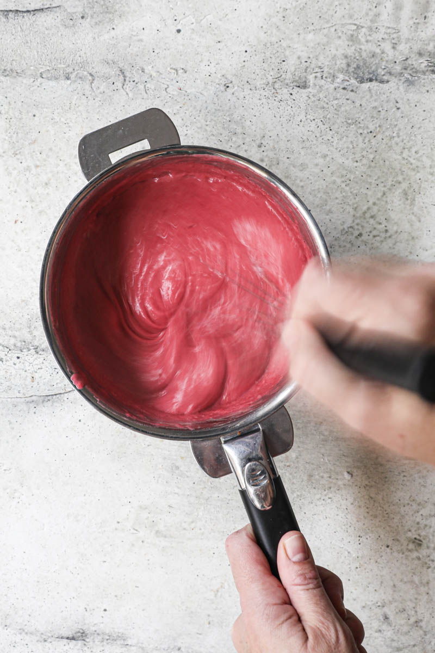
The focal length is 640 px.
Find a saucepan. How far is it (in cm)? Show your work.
Position in the image: (216, 435)
Edge pixels: (112, 124), (275, 572)
Size in pixels = √((275 - 112)² + (572 - 124)²) = 477 px
Real size ≈ 31.9 cm
Distance from the camera = focal length · real size / size in pixels = 640 · 31.9 / 477 = 42.8 cm
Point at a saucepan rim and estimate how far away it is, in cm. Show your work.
Position in the image: (45, 288)
Edge pixels: (173, 437), (175, 145)
Size in pixels = √((175 - 173)² + (437 - 145)²) = 292 px
Real size ≈ 19.4 cm
Distance from the camera = focal length · real size / size in pixels = 640 · 19.4 / 292 = 42.5 cm
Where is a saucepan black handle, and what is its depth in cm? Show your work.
Position in the image: (271, 522)
Edge pixels: (274, 479), (274, 575)
Size in pixels = 575 - 479 = 96 px
Real size ≈ 6.3 cm
Distance from the camera = focal length · real size / size in pixels = 640 · 6.3 / 96 = 42.0 cm
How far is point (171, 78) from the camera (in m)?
0.50
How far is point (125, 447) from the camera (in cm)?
51.5
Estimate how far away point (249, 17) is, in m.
0.50
